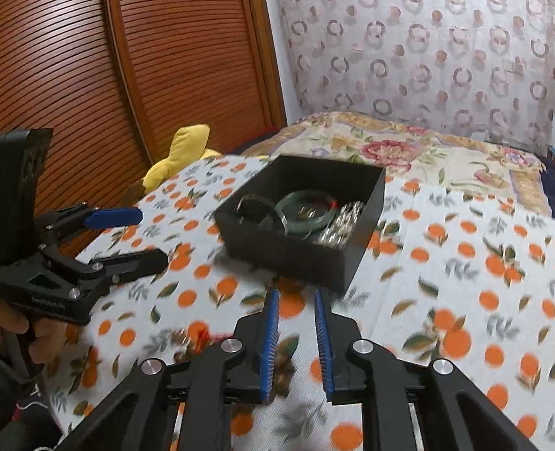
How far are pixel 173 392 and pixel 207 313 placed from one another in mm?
162

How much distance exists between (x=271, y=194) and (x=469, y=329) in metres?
0.25

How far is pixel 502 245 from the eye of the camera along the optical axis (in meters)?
0.20

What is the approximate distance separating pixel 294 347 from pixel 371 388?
130mm

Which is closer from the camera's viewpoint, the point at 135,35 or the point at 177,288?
the point at 177,288

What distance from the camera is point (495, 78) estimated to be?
1.11 meters

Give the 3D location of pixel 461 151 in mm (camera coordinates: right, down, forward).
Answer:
(820, -341, 932)

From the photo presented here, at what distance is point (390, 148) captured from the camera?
3.431 ft

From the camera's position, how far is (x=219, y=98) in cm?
104.4

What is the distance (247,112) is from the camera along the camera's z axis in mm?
1214

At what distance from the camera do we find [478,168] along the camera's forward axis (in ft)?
2.66

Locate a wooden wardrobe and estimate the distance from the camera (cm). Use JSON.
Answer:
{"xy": [128, 51], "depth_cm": 63.0}

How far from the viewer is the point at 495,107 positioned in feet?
4.06

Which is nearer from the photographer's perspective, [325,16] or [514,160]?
[514,160]

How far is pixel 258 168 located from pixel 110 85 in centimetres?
70.8

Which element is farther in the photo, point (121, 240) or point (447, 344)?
point (121, 240)

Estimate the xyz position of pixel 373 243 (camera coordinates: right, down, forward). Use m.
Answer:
(0.095, 0.018, 0.246)

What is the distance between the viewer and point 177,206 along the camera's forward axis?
0.38 metres

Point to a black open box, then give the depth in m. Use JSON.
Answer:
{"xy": [298, 217], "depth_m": 0.297}
